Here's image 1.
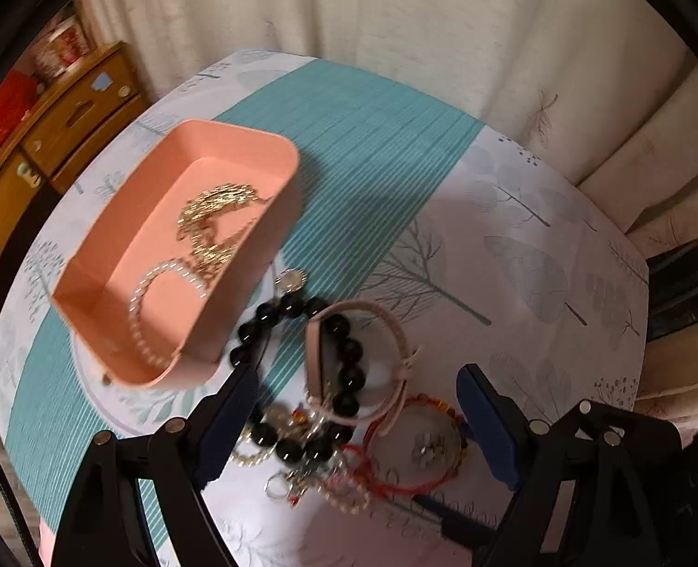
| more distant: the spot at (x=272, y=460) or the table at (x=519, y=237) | table at (x=519, y=237) |
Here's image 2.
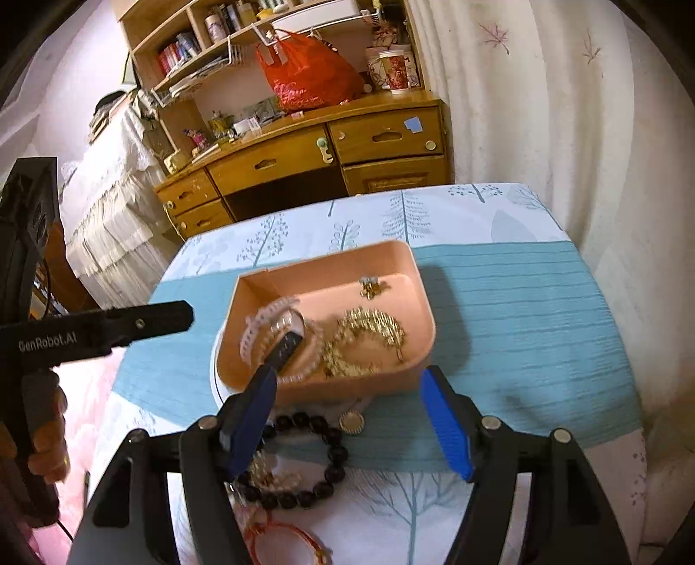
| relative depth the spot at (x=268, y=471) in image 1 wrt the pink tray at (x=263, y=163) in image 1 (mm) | -59 |
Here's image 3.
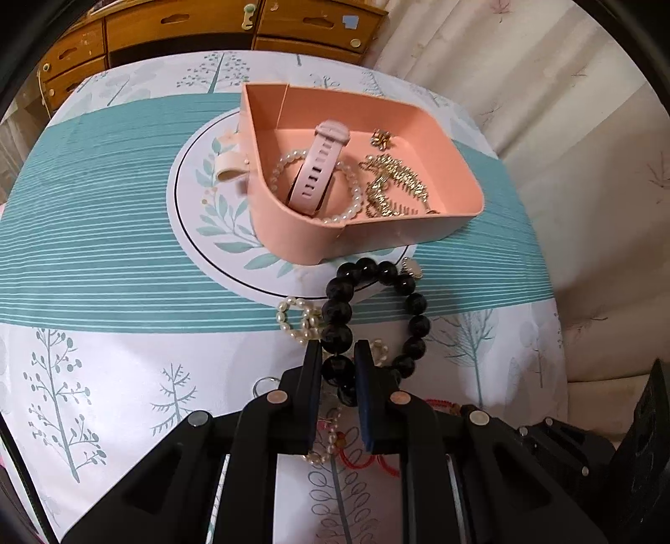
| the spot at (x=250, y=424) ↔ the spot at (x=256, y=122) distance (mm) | 204 |
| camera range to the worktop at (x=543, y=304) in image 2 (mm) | 202 |
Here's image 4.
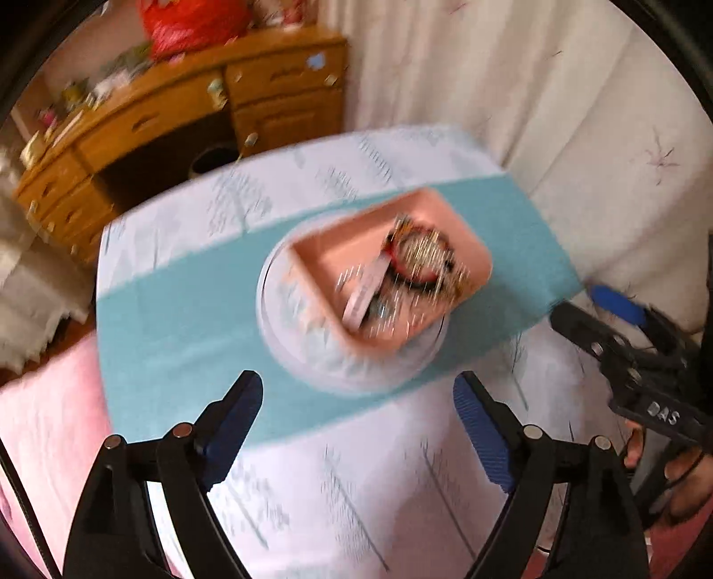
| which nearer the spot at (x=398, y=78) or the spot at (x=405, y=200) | spot at (x=405, y=200) |
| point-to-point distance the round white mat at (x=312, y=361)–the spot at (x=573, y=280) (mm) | 385 |
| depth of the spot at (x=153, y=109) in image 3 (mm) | 158 |
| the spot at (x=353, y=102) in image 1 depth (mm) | 250 |
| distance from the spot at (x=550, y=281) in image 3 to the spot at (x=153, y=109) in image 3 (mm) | 519 |
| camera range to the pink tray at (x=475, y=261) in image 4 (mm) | 277 |
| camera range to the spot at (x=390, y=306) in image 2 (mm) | 249 |
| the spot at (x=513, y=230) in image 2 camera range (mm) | 270 |
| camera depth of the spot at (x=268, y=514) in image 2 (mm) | 151 |
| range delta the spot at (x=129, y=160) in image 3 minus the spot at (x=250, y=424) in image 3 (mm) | 75 |
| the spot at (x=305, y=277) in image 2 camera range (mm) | 269 |
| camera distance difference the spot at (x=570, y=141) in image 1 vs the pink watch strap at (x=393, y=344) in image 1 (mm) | 33 |
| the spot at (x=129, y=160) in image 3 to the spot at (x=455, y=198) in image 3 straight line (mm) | 280 |
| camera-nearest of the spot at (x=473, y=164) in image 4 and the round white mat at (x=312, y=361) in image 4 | round white mat at (x=312, y=361) in image 4 |
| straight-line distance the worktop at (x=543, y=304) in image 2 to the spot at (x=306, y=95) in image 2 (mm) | 933 |
